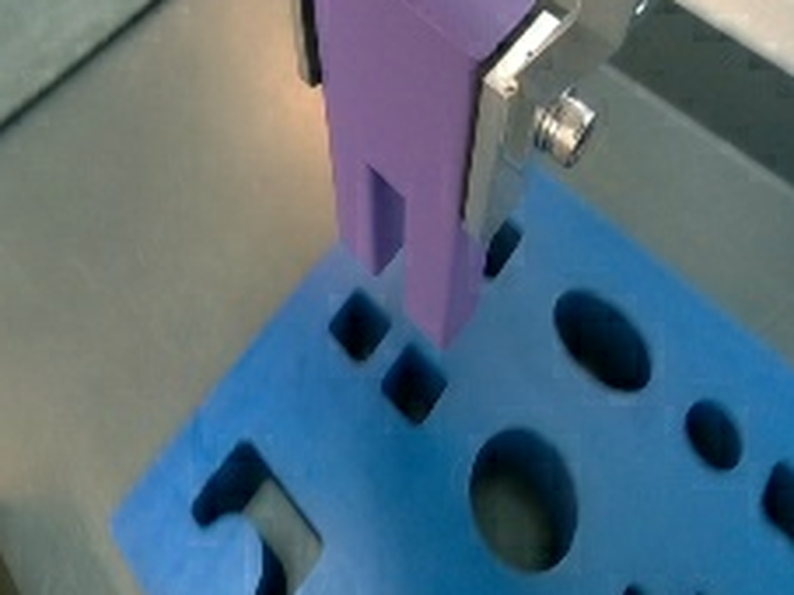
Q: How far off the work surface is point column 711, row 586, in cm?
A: Approx. 5.1 cm.
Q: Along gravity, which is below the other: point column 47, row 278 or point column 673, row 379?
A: Point column 47, row 278.
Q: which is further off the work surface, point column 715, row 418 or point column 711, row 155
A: Point column 715, row 418.
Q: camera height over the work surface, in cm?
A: Approx. 27.8 cm.
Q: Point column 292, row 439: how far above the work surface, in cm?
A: Approx. 5.0 cm.
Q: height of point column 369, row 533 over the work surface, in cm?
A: Approx. 5.1 cm.
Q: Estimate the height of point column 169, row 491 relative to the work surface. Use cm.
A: Approx. 5.0 cm.
